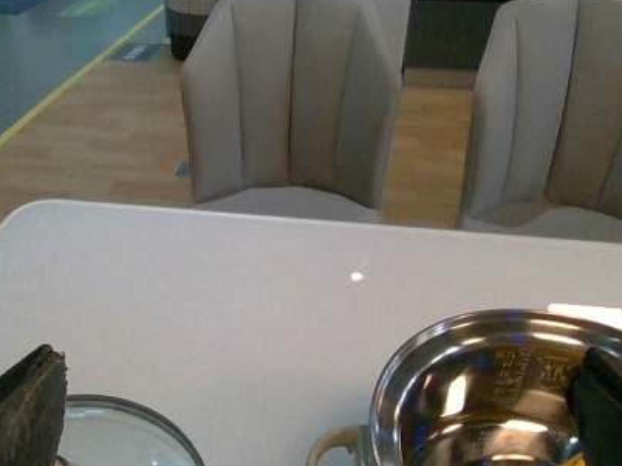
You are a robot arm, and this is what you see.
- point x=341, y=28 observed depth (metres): 1.36
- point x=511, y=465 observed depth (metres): 0.45
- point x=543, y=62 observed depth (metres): 1.40
